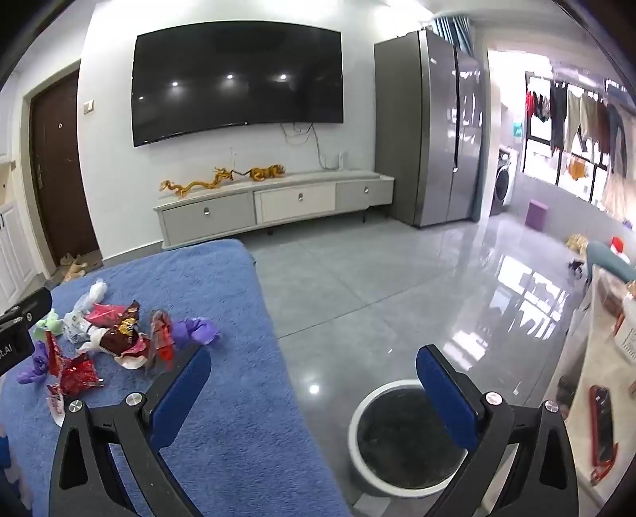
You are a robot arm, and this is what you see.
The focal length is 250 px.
depth to the point at (353, 292) = 1.2 metres.
the point at (458, 120) distance to camera = 1.5 metres.
the point at (431, 282) z distance from camera = 1.2 metres.
the point at (439, 93) distance from lens = 1.3 metres.
closer: the point at (114, 181) or the point at (438, 343) = The point at (438, 343).
